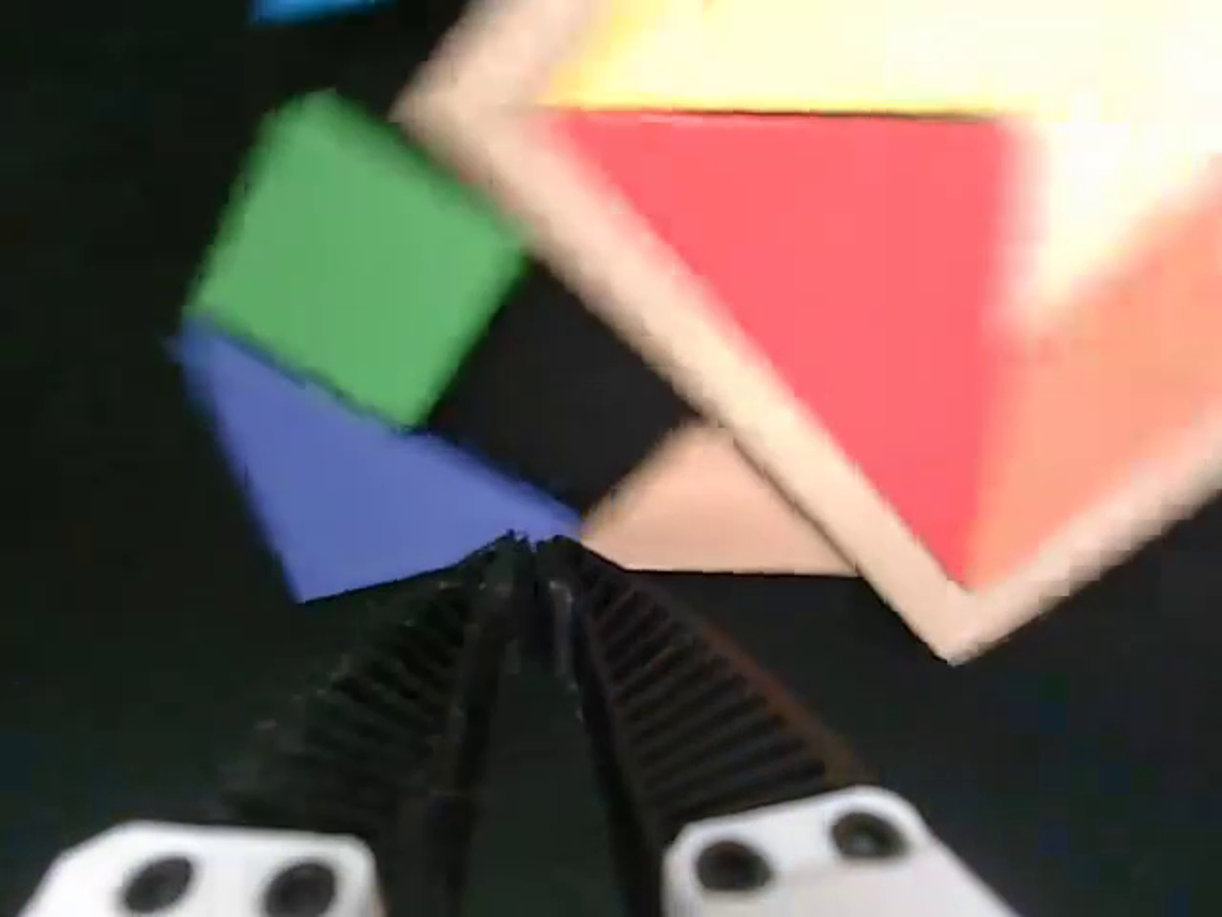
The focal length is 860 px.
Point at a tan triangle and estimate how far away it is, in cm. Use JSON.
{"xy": [707, 518], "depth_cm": 14.1}
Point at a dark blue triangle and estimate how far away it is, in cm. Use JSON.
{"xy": [361, 486], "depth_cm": 13.6}
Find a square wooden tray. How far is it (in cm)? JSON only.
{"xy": [631, 277], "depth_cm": 12.6}
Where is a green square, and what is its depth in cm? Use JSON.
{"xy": [354, 258], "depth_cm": 12.3}
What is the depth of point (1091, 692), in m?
0.16
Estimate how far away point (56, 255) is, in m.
0.13
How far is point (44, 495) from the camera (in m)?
0.14
